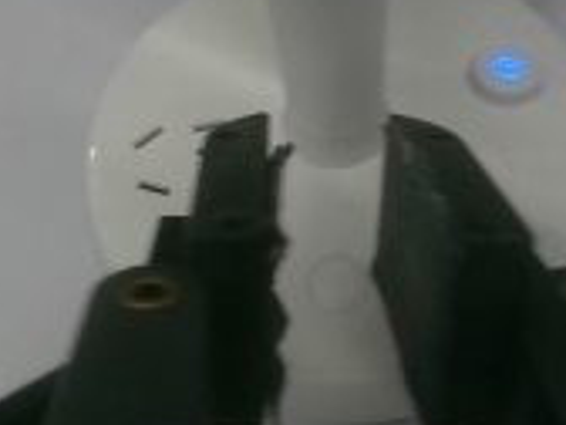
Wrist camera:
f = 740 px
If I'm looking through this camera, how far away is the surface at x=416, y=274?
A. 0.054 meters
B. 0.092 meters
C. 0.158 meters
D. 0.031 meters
B
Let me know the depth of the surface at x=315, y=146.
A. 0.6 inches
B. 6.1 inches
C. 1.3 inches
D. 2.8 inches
B
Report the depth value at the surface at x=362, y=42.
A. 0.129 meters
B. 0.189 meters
A
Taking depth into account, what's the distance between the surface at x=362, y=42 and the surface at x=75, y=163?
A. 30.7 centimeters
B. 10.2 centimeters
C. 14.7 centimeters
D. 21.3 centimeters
B
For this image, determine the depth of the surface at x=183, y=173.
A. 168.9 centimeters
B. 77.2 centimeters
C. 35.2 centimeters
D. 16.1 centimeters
D
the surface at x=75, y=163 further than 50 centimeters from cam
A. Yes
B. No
B
